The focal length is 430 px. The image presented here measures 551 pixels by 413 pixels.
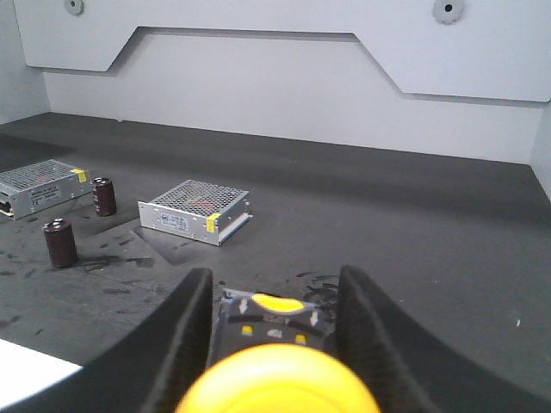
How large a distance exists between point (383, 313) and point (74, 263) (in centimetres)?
50.8

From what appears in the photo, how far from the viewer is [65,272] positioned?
50.2 cm

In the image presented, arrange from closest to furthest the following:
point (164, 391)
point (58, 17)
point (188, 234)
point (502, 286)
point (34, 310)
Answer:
1. point (164, 391)
2. point (34, 310)
3. point (502, 286)
4. point (188, 234)
5. point (58, 17)

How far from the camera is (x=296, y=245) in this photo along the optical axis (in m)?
0.564

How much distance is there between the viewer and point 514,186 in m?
0.767

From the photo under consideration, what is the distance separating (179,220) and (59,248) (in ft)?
0.475

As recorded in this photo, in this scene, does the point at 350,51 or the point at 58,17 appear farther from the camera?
the point at 58,17

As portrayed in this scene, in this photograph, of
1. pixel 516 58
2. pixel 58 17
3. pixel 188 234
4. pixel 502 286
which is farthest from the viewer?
pixel 58 17

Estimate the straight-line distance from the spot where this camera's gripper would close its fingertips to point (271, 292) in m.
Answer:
0.361

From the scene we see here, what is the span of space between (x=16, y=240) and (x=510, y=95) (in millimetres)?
866

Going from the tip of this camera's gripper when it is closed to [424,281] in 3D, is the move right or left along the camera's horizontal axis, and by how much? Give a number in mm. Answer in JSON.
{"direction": "right", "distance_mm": 172}

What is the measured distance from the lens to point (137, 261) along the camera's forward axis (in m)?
0.527

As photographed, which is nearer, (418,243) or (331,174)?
(418,243)

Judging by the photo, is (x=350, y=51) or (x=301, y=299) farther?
(x=350, y=51)

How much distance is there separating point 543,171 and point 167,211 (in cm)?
66.4

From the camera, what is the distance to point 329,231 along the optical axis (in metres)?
0.600

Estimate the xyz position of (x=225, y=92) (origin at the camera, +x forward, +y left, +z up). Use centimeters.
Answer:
(103.9, 12.1, 24.6)

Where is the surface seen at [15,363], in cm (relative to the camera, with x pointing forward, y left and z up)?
(34.3, 20.8, -13.7)

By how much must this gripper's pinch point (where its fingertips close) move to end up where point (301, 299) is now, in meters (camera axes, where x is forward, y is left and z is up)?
(0.341, -0.029, -0.086)

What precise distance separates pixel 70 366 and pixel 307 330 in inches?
12.30

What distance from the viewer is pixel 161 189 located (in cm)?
73.3

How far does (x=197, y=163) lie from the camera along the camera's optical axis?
0.859 meters

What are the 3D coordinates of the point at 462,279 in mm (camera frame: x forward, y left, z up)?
(500, -220, -101)

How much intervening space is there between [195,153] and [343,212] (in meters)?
0.397

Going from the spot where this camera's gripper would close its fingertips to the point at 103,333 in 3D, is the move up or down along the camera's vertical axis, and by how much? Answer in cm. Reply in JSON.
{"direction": "down", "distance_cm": 10.5}

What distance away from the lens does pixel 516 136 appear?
0.868 metres

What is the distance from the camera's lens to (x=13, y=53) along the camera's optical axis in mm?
1134
